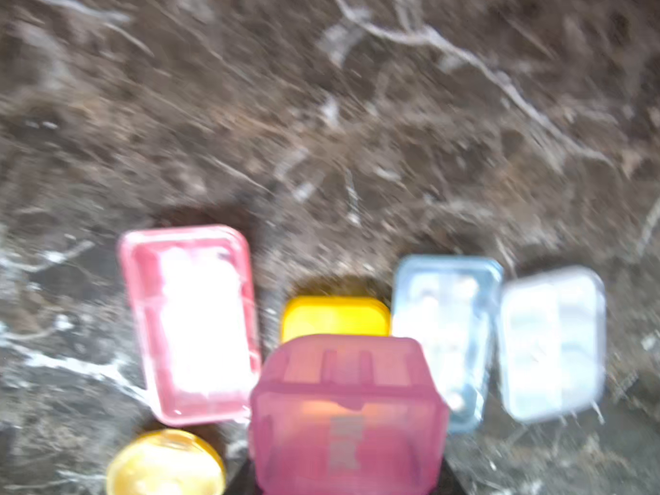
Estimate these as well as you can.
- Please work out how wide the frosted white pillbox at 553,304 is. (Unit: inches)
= 2.9
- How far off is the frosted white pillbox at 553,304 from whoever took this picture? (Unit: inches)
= 8.3
